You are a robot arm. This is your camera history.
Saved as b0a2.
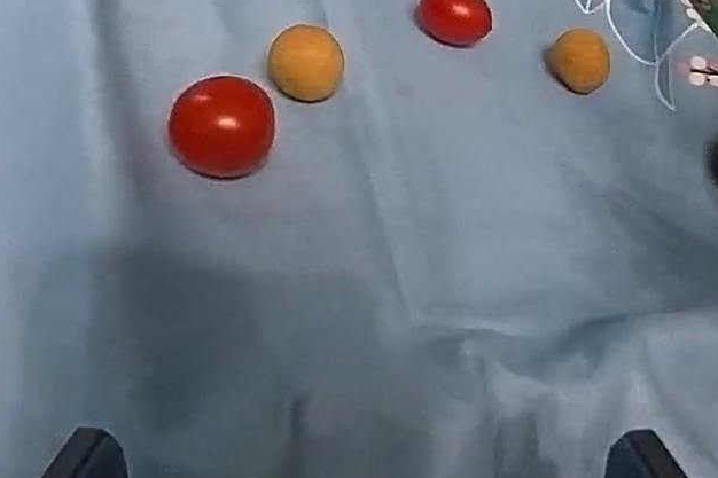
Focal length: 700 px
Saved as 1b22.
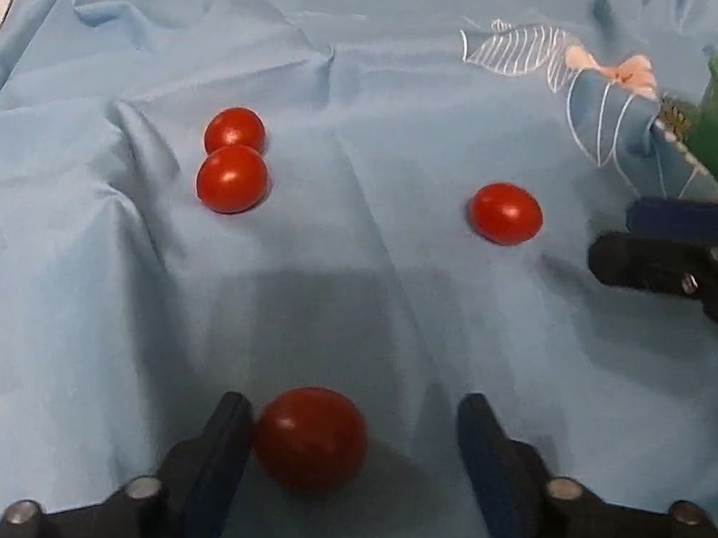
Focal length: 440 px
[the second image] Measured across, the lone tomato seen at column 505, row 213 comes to 1.2 inches.
